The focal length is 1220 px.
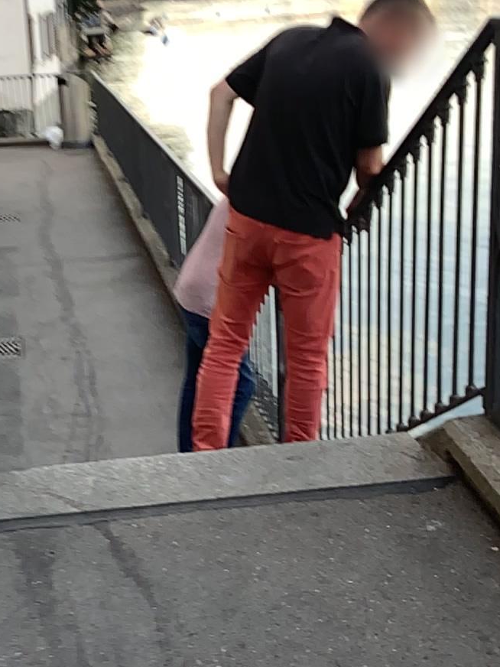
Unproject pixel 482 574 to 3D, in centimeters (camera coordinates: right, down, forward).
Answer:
(51, 53, 273)

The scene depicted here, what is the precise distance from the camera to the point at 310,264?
410 centimetres

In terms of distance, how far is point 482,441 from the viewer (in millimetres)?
3088

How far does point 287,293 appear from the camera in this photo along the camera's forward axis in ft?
13.6

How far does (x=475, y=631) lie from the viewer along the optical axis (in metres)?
2.52

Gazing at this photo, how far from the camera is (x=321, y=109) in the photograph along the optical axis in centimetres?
391

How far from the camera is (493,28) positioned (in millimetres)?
2795

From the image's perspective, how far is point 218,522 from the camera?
299 cm

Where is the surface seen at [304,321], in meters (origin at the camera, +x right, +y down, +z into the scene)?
(0.18, -0.04, 4.16)

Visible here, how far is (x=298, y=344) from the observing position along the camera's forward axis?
13.7 ft

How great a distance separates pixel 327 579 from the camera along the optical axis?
2.72 m
